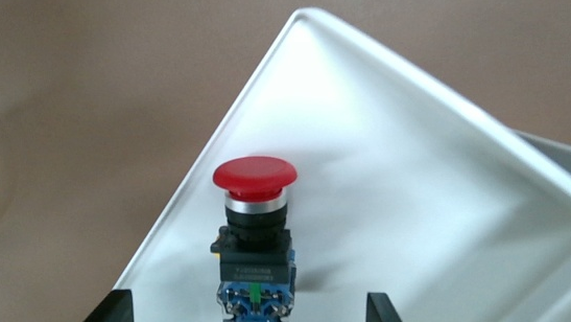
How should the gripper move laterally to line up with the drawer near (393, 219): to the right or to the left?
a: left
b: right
b

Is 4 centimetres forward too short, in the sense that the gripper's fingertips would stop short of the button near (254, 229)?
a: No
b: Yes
a

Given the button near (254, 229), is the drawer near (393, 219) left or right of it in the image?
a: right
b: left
a

